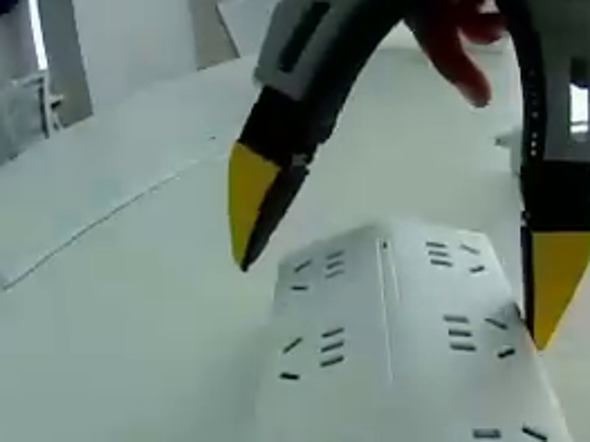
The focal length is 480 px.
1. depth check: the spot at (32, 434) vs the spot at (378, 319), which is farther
The spot at (32, 434)
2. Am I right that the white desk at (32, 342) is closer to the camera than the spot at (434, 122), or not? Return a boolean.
True
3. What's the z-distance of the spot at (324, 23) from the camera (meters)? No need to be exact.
0.15 m
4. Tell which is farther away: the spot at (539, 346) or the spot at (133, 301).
The spot at (133, 301)
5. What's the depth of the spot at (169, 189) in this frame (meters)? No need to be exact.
0.39 m
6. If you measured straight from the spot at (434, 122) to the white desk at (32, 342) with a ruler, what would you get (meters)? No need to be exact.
0.37 m
